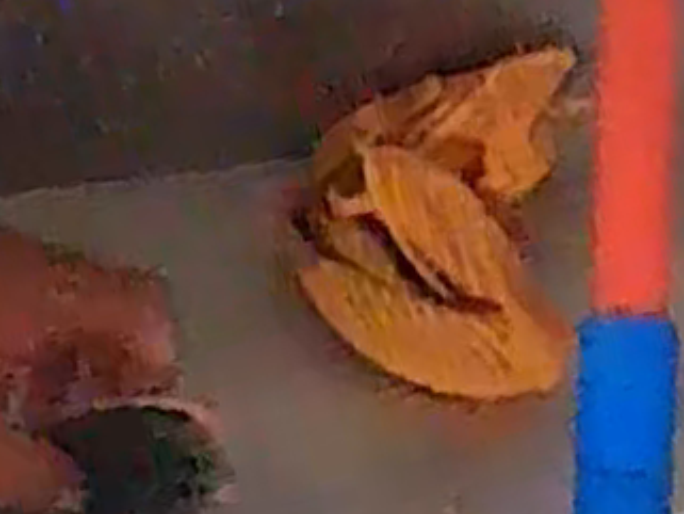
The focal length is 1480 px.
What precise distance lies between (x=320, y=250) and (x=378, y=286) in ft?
0.099

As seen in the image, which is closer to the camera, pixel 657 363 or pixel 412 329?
pixel 657 363

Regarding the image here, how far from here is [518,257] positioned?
623mm

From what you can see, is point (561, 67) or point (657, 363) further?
point (561, 67)

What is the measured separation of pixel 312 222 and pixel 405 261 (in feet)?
0.146

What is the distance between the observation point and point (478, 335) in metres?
0.626

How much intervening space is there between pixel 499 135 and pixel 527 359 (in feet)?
0.313

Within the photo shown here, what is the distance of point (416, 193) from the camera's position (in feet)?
2.078

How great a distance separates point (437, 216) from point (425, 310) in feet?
0.132

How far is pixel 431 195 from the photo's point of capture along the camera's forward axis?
632mm

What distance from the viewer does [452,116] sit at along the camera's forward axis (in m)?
0.637

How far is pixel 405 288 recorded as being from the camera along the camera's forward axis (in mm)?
633

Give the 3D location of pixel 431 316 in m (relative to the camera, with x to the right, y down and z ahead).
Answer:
(0.038, 0.025, 0.630)

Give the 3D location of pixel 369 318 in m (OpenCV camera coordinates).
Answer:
(0.012, 0.027, 0.636)

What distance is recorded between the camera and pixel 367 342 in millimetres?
638

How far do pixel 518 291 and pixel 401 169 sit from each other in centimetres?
7.2

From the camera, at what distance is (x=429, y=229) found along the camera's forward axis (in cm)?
63.1

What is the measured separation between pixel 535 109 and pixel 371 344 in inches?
4.79

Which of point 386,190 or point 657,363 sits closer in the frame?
point 657,363

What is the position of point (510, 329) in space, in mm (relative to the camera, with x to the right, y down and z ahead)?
(71, 30, 623)

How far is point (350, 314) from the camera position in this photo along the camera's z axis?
0.638 metres
